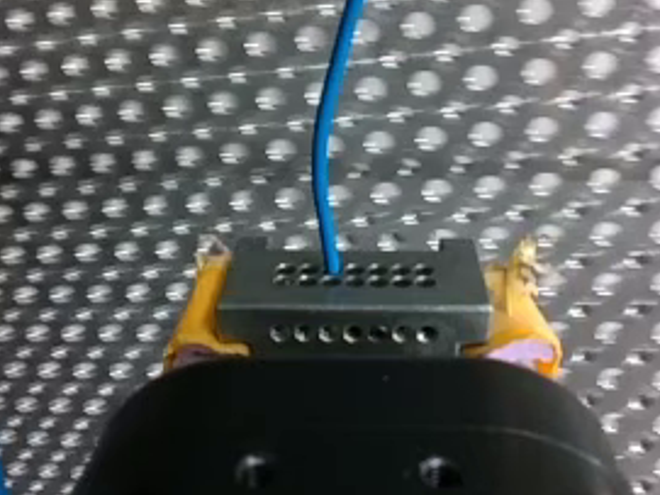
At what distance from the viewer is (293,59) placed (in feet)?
0.900

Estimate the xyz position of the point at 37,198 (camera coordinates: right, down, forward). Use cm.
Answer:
(-13.0, -2.2, 33.0)

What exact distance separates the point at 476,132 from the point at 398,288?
164 millimetres

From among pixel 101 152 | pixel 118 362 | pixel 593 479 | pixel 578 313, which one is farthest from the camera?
pixel 118 362

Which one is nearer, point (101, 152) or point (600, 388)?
point (600, 388)

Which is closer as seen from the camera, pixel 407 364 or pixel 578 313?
pixel 407 364

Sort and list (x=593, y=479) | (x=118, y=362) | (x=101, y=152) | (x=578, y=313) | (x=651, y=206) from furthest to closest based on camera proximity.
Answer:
(x=118, y=362)
(x=101, y=152)
(x=578, y=313)
(x=651, y=206)
(x=593, y=479)

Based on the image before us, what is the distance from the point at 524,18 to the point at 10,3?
0.664ft

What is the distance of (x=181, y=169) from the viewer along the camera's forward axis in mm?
305

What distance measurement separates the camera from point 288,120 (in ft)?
0.932

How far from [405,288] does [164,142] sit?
21.0cm

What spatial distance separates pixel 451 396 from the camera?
7.7 cm

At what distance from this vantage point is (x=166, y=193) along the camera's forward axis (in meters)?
0.311

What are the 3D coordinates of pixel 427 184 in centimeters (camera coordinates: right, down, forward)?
(3.7, -2.4, 27.8)

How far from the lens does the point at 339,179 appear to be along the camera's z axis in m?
0.287

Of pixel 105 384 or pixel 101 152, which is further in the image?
pixel 105 384

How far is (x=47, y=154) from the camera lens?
320 mm

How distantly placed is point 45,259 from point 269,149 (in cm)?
12.7

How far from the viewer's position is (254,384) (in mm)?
81

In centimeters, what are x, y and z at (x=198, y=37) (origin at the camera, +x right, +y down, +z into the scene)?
(-5.0, -8.0, 28.1)

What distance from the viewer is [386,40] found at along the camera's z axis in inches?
10.33

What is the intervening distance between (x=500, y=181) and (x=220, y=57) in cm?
11.7
